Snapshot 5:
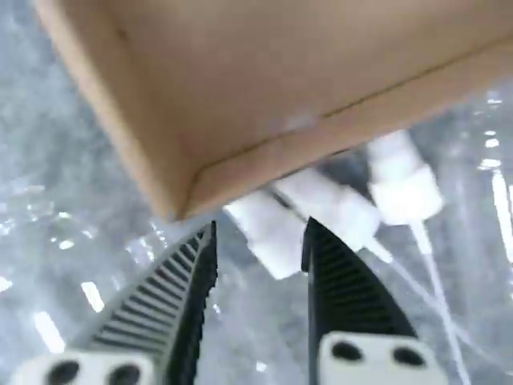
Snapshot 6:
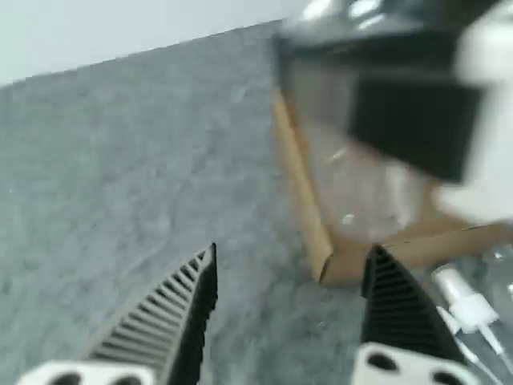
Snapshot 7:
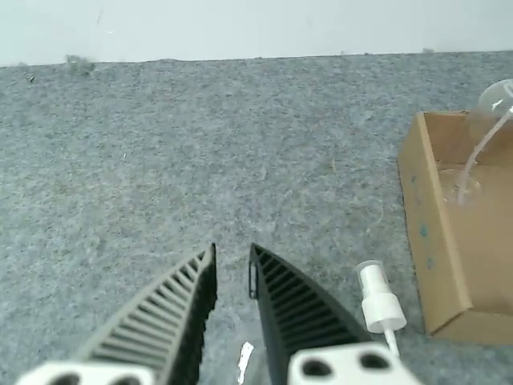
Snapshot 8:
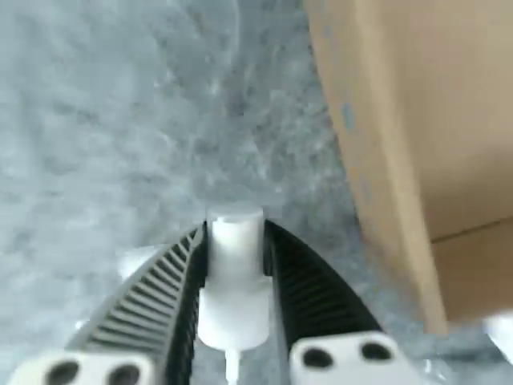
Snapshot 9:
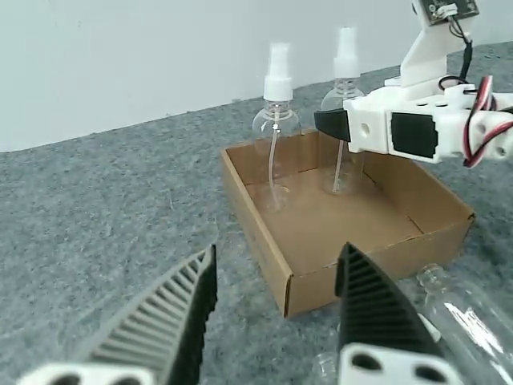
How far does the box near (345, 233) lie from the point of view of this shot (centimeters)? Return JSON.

{"answer_cm": 33}

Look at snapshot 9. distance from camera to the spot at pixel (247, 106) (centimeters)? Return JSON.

{"answer_cm": 49}

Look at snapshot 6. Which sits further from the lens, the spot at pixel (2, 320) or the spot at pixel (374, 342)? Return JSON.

{"answer": "spot at pixel (2, 320)"}

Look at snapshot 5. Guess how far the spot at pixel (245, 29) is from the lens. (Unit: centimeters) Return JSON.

{"answer_cm": 13}

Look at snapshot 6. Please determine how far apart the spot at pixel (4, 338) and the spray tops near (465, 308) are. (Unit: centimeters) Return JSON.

{"answer_cm": 30}

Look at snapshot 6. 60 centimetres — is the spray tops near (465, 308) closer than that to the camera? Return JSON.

{"answer": true}

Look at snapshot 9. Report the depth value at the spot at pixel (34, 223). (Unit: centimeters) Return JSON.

{"answer_cm": 33}

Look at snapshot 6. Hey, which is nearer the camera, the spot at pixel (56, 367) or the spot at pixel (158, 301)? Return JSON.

{"answer": "spot at pixel (56, 367)"}

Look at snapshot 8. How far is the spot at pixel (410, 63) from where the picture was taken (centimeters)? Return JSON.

{"answer_cm": 13}

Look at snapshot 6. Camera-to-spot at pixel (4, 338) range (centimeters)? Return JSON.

{"answer_cm": 24}

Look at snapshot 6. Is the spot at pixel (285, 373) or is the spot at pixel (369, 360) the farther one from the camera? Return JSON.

{"answer": "spot at pixel (285, 373)"}

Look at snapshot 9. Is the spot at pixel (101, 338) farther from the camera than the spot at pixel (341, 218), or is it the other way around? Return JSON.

{"answer": "spot at pixel (341, 218)"}

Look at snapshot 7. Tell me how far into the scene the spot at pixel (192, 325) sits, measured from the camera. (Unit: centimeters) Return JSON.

{"answer_cm": 10}

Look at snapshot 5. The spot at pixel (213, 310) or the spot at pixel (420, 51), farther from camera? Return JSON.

{"answer": "spot at pixel (213, 310)"}

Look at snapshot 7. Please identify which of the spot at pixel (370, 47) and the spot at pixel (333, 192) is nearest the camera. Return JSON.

{"answer": "spot at pixel (333, 192)"}

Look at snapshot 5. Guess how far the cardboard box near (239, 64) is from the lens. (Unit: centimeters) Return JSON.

{"answer_cm": 14}

